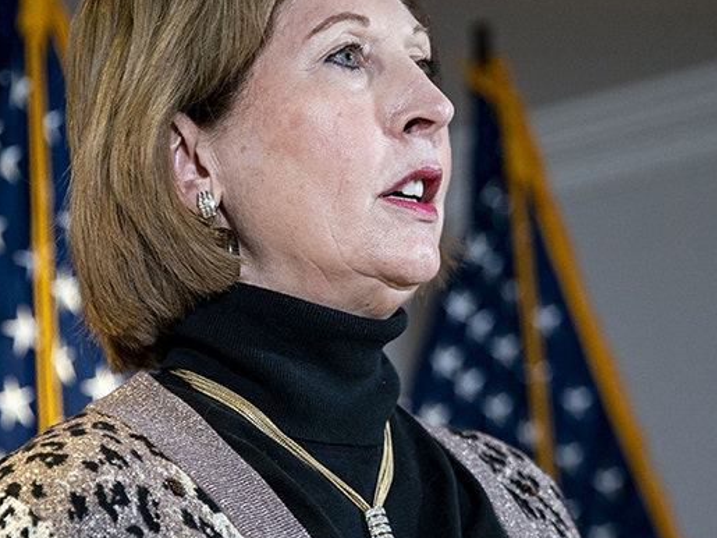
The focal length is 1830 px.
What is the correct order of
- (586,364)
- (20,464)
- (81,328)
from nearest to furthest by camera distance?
(20,464) → (81,328) → (586,364)

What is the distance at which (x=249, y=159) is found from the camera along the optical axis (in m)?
1.33

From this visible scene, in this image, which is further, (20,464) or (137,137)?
(137,137)

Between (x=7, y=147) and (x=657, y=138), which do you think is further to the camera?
(x=657, y=138)

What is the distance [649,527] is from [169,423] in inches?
138

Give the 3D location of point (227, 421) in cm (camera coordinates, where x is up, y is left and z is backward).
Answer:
(-10, 9, -125)

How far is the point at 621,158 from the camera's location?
5446mm

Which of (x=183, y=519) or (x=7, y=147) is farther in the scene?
(x=7, y=147)

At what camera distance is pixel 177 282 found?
1338mm

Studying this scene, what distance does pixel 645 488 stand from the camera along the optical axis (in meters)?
4.58

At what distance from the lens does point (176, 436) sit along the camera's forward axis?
46.9 inches

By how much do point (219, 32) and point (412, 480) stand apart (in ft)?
1.17

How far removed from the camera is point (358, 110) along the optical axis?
132cm

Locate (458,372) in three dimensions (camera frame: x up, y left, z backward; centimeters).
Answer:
(-26, -25, -463)

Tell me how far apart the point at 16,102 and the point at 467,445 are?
2.23 metres

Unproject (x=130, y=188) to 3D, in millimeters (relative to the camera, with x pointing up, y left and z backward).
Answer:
(59, 169, -1353)

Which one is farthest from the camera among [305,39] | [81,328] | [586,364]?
[586,364]

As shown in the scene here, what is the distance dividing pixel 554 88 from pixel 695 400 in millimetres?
990

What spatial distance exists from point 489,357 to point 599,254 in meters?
1.04

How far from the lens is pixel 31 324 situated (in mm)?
3431

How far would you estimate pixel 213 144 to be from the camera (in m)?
1.35

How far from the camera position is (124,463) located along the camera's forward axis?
114 centimetres

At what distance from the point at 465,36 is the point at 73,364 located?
5.94ft
